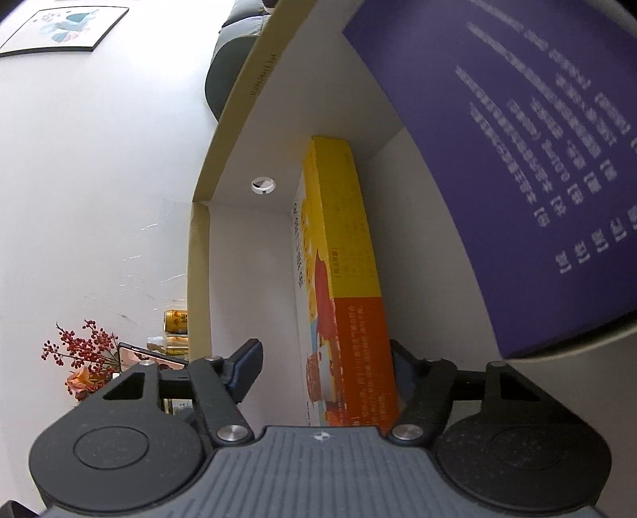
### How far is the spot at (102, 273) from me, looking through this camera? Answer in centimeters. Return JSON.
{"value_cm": 68.8}

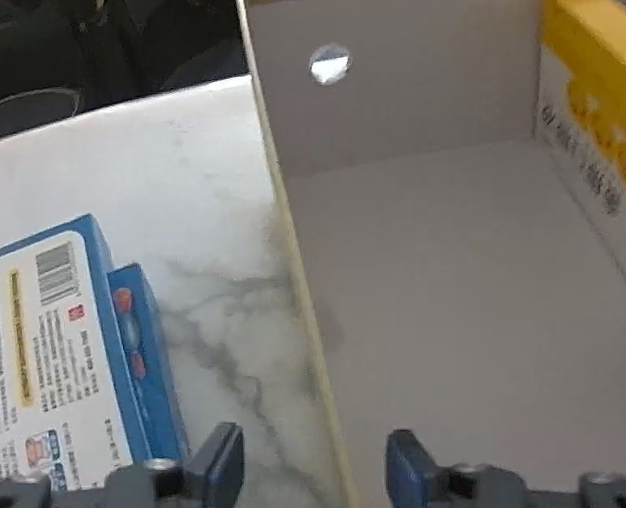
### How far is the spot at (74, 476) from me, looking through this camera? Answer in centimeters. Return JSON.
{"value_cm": 16.9}

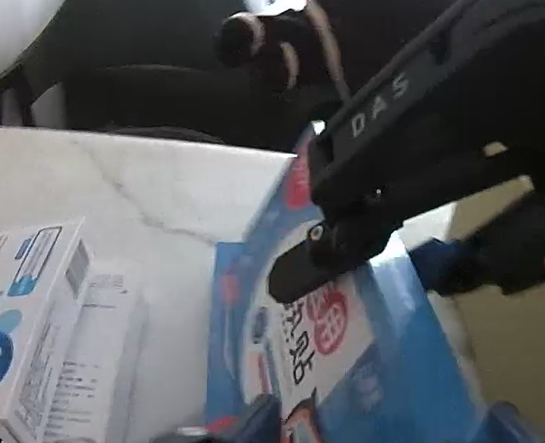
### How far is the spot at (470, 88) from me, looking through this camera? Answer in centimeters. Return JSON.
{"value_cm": 11.0}

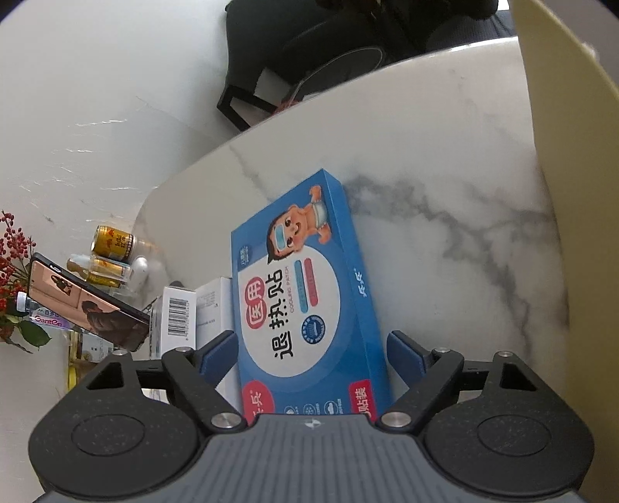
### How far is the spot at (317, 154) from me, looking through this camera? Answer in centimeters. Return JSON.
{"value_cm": 24.0}

